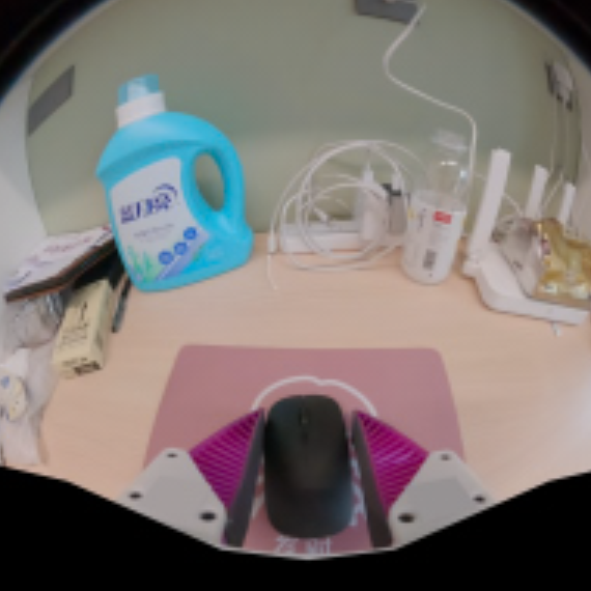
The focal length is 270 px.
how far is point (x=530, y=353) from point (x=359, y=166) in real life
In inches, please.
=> 13.0in
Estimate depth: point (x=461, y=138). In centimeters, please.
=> 20.7cm
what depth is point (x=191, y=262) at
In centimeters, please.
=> 32.3cm
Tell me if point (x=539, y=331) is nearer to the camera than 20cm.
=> no
